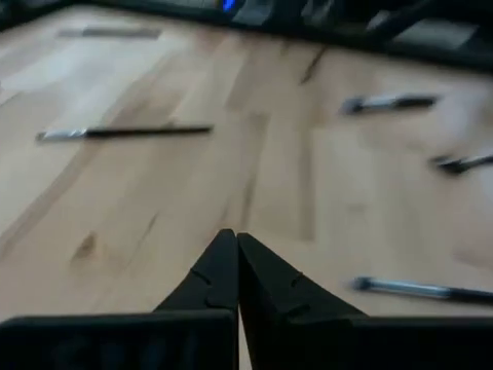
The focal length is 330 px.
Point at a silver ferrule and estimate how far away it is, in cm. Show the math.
Pixel: (387, 286)
Edges: (369, 283), (449, 293)
Span in pixels = √((449 − 369)² + (293 − 283)²) = 81 px
Physical span ≈ 4.4 cm
Distance from the camera = focal length × physical span ÷ span in pixels = 330 × 4.4 ÷ 81 = 17.9 cm
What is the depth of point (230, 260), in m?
0.082
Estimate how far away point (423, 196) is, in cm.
25.3
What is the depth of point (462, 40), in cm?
58.2
